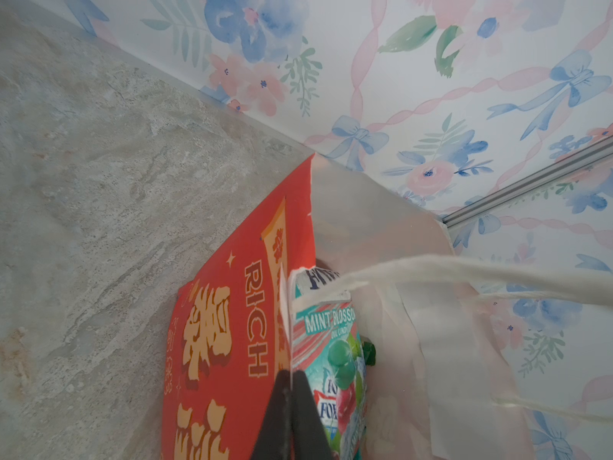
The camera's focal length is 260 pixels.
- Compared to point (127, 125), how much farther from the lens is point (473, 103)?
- 0.203 meters.
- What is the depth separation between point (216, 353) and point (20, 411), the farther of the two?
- About 0.072 meters.
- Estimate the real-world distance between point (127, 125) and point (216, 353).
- About 0.365 meters apart.
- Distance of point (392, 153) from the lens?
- The camera is 0.659 meters from point (392, 153).
